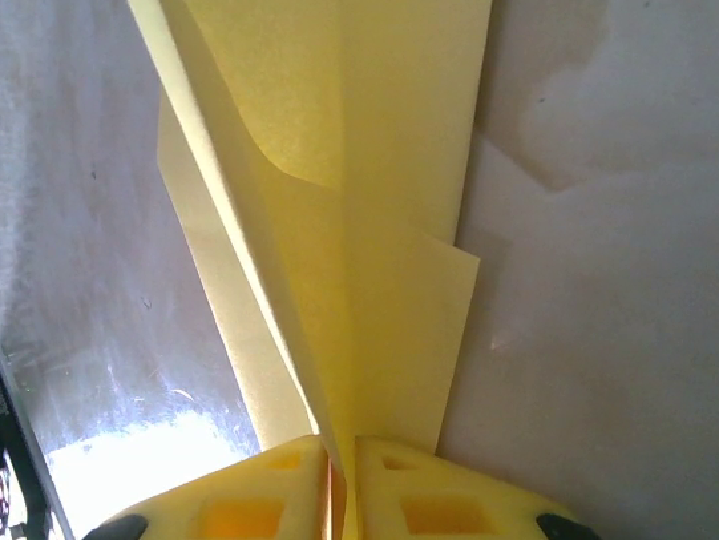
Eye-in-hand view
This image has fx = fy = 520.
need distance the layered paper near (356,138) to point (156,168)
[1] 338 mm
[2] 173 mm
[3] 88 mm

[3] 88 mm

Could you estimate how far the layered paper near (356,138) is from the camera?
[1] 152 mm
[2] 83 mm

[2] 83 mm

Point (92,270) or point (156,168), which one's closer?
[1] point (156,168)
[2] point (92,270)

[1] point (156,168)

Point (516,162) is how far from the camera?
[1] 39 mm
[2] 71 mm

[2] 71 mm

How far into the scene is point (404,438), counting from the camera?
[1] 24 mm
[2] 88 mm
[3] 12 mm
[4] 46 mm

[2] 88 mm

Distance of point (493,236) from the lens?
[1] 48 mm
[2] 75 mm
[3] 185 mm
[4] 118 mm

[2] 75 mm

